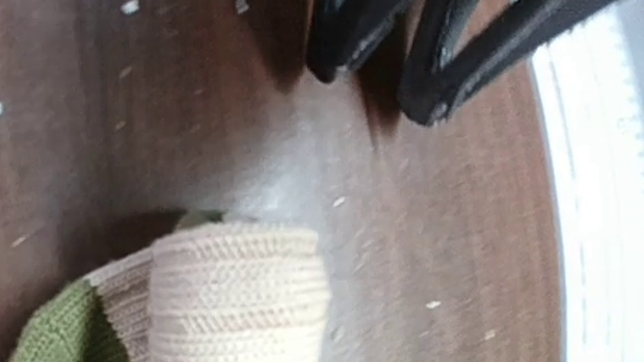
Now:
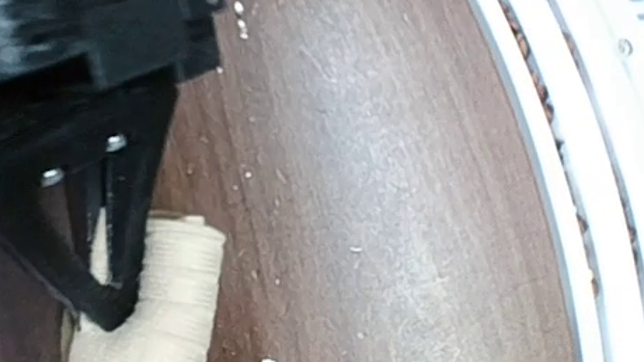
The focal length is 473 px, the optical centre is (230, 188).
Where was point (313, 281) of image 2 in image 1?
[393, 342]
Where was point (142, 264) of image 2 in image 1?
moved
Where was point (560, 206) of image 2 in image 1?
[572, 266]
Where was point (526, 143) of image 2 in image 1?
[558, 202]
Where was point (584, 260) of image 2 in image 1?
[580, 317]
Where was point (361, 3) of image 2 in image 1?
hidden
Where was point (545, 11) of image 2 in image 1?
[574, 75]
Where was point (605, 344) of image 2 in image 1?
out of view
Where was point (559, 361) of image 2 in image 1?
out of view
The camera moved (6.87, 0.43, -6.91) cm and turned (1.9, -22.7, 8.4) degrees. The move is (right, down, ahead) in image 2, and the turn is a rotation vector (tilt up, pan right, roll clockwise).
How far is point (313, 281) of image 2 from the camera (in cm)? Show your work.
Match in image 1: (393, 342)
Lens distortion: too large to triangulate
Estimated depth ≈ 16.5 cm
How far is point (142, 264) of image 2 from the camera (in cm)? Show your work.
Match in image 1: it moved, so can't triangulate
Estimated depth ≈ 14.3 cm
